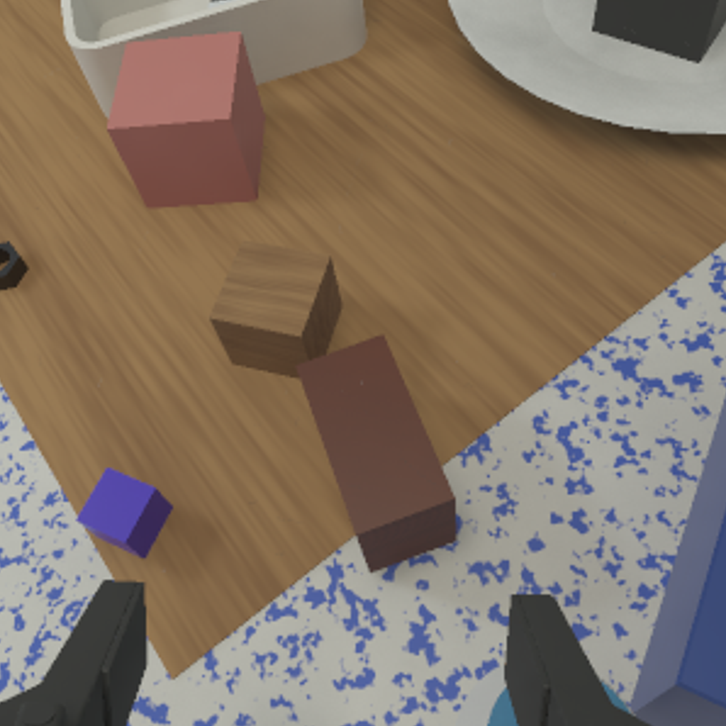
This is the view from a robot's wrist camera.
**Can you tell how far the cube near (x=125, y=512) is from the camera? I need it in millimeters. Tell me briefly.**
Approximately 290 millimeters.

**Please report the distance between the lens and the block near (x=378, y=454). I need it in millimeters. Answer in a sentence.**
It's about 265 millimeters away.

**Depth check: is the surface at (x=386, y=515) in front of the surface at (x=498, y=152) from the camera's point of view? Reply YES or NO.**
YES

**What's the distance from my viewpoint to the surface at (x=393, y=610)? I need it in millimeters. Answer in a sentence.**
I'd say 288 millimeters.

